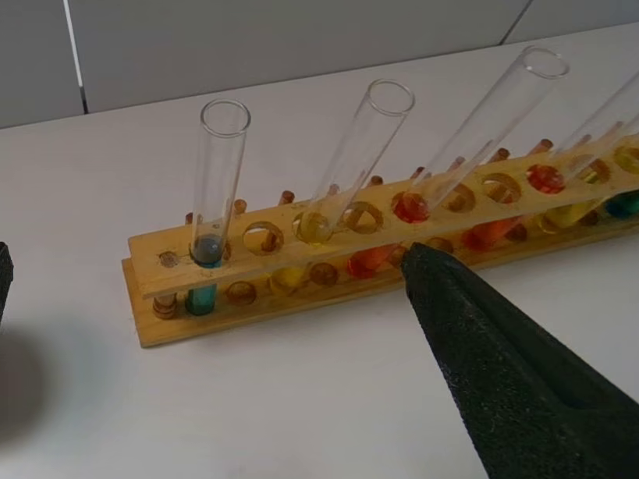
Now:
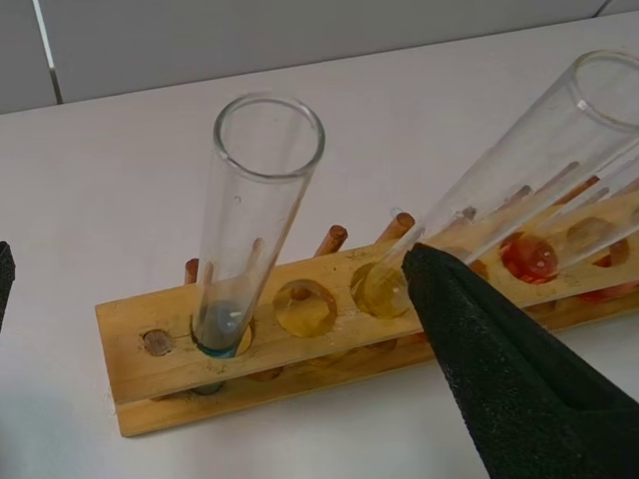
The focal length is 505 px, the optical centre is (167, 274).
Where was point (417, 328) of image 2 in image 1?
[338, 254]
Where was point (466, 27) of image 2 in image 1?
[398, 53]
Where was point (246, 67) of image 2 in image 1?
[228, 85]
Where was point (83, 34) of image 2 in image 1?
[105, 62]
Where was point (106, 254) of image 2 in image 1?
[124, 223]
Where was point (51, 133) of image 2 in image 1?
[79, 136]
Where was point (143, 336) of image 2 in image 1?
[159, 256]
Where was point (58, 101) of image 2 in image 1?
[85, 111]
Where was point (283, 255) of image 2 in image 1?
hidden
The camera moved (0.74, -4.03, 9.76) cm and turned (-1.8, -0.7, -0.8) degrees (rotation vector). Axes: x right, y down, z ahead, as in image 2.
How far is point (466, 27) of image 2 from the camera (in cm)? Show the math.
Match in image 1: (398, 53)
Lens distortion: small
With the camera's turn undone = (398, 53) rotated by (1.8, 0.7, 0.8) degrees = (412, 36)
Parallax in x = 412 - 466 = -54 px
Pixels from centre = 412 - 167 = 245 px
Depth = (focal length * move right - pixels from centre * move ahead) / parallax = (505 * 0.74 - 245 * 9.76) / (-54) = (373.7 - 2391.2) / (-54) = -2017.5 / (-54) = 37.4 cm
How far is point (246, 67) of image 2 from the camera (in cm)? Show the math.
Match in image 1: (228, 85)
Lens distortion: small
With the camera's turn undone = (228, 85) rotated by (1.8, 0.7, 0.8) degrees = (238, 67)
Parallax in x = 238 - 246 = -8 px, too small to triangulate
Depth ~ 34.9 cm
